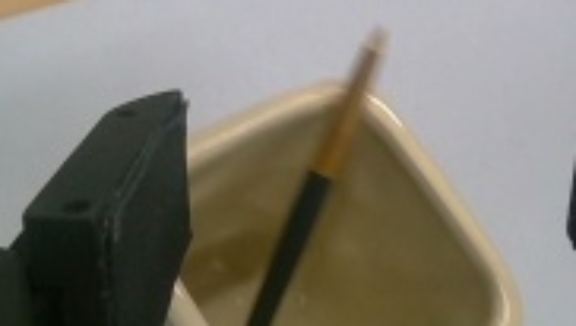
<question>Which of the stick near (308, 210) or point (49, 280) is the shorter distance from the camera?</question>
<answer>point (49, 280)</answer>
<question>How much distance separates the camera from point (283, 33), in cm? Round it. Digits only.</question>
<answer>33</answer>
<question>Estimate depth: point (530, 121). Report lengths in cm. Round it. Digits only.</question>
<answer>37</answer>
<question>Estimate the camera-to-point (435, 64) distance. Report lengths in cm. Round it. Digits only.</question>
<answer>36</answer>
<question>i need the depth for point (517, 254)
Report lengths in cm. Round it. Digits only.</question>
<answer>32</answer>
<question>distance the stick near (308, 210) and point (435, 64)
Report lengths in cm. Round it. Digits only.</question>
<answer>20</answer>
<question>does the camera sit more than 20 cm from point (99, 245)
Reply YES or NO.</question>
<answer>NO</answer>
